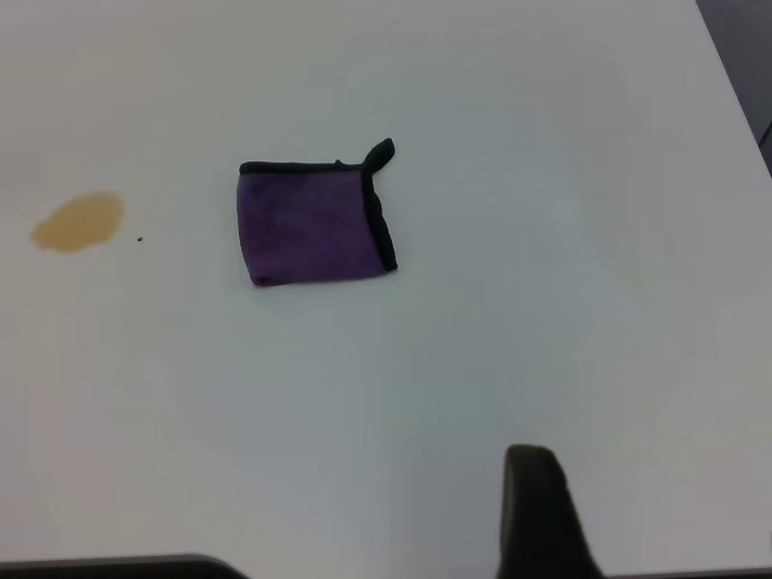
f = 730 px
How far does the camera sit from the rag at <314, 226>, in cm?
~58.0 centimeters

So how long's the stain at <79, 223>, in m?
~0.075 meters

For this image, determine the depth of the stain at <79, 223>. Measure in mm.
~592 millimeters

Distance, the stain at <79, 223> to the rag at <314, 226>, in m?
~0.189 meters

